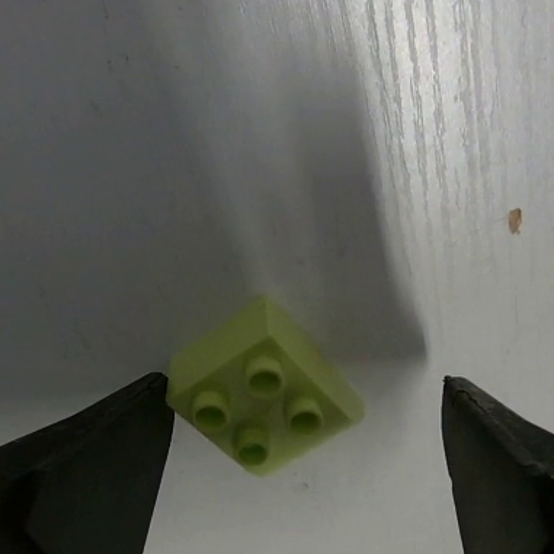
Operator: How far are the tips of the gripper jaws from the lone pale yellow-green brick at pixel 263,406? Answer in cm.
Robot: approximately 1.6 cm
